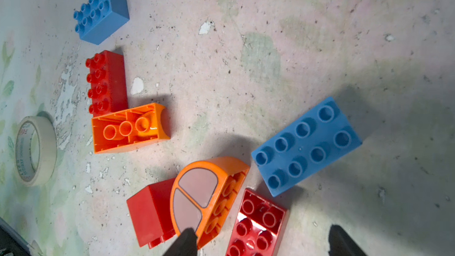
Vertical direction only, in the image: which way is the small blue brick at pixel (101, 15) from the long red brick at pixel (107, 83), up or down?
up
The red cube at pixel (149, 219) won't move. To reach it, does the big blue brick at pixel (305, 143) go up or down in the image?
down
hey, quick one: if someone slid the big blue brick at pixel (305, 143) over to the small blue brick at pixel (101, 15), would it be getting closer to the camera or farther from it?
farther
